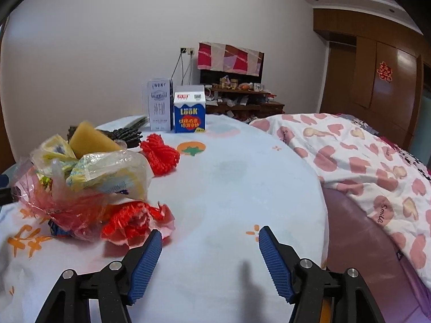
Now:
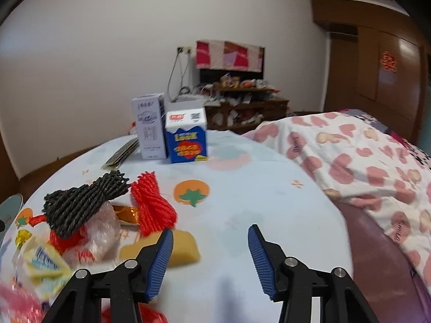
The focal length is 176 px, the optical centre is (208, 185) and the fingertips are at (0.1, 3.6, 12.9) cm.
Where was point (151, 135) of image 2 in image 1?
[160, 110]
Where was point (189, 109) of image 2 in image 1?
[193, 91]
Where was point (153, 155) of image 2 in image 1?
[159, 127]
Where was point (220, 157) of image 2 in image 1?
[215, 131]
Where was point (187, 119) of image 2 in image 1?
[191, 98]
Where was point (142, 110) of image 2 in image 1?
[155, 89]
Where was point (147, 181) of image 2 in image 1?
[156, 138]
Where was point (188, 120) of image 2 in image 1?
[192, 99]
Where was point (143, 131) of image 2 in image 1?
[154, 106]
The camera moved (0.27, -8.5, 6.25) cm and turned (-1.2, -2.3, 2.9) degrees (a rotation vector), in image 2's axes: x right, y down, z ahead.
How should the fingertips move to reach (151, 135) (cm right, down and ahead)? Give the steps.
Match in image 1: (160, 110)
Lens distortion: too large to triangulate
Depth by eye ≈ 32.1 cm
Right of the camera ≈ -11.1 cm
Down from the camera ≈ -9.9 cm
From the fingertips = (right, down, depth) - fingertips = (-11.1, -9.9, 32.1) - (0.1, 3.6, 12.9) = (-11.2, -13.5, 19.2) cm
Would closing now pinch that exact spot? no
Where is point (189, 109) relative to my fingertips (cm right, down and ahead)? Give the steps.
Match in image 1: (193, 91)
Lens distortion: too large to triangulate
Depth by eye ≈ 30.8 cm
Right of the camera ≈ -3.6 cm
Down from the camera ≈ -14.3 cm
From the fingertips = (right, down, depth) - fingertips = (-3.6, -14.3, 30.8) - (0.1, 3.6, 12.9) = (-3.7, -17.9, 17.9) cm
Would closing now pinch that exact spot? no
